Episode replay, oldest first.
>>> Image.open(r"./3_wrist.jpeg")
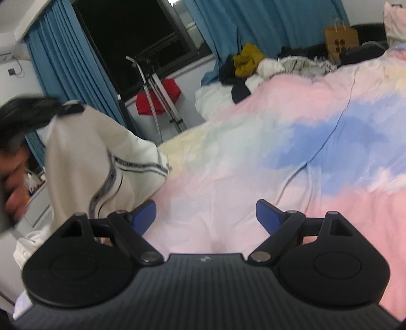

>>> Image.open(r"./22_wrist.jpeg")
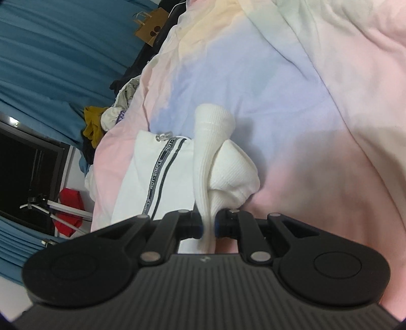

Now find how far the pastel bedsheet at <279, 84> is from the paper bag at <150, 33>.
136.5 centimeters

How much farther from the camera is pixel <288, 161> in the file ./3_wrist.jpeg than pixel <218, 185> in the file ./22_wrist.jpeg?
17.2 centimeters

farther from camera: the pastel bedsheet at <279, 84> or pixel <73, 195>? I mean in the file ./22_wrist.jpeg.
pixel <73, 195>

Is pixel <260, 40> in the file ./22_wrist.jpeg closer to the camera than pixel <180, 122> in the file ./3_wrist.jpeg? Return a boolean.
true

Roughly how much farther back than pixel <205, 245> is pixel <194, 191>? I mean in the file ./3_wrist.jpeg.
11.5 centimeters

